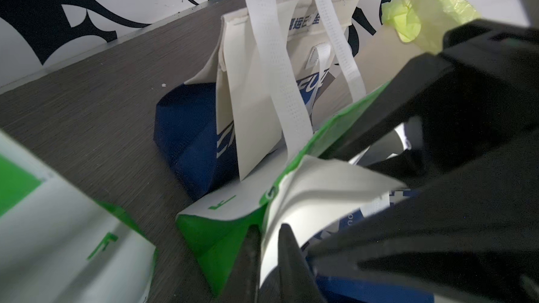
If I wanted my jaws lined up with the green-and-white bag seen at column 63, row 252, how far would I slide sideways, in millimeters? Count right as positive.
-98
